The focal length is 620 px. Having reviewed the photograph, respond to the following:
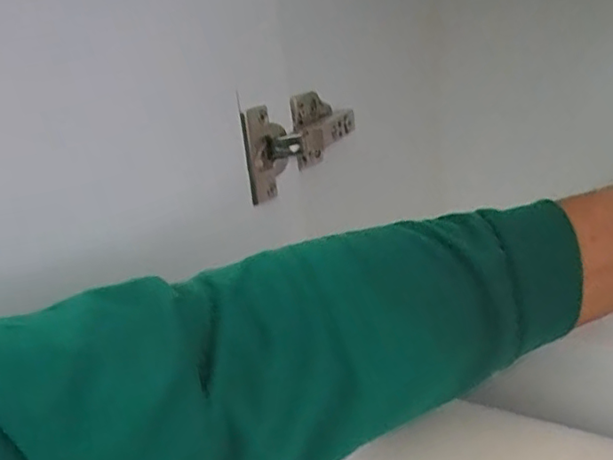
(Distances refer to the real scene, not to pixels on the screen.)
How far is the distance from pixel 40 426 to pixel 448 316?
0.574 feet

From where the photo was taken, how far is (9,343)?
21.8cm

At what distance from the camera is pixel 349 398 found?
0.926 ft

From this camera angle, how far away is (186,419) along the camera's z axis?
0.247 m

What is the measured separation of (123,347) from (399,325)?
123 mm

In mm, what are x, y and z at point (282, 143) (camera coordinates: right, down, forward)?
(-17, -60, 435)

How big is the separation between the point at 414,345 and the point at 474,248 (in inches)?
2.14

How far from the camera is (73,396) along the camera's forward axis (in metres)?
0.217

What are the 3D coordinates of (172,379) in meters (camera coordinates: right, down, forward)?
(-0.053, 0.059, 0.247)

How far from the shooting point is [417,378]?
28.7 cm

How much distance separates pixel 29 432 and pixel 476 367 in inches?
7.68

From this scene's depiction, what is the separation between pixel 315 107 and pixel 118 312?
0.267m

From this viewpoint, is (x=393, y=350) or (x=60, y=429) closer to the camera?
(x=60, y=429)

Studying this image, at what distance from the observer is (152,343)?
251 millimetres

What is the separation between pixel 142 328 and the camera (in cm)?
25.4

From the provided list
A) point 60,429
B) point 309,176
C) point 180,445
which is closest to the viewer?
point 60,429

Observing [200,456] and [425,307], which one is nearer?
[200,456]

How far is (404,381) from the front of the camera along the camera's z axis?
286 millimetres

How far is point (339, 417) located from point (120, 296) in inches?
4.40

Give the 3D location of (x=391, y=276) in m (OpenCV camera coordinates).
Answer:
(0.040, 0.022, 0.294)

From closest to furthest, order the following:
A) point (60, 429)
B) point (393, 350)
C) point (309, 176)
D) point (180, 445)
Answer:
point (60, 429) → point (180, 445) → point (393, 350) → point (309, 176)

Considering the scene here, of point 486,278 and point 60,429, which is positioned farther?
point 486,278

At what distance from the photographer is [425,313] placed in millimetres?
288
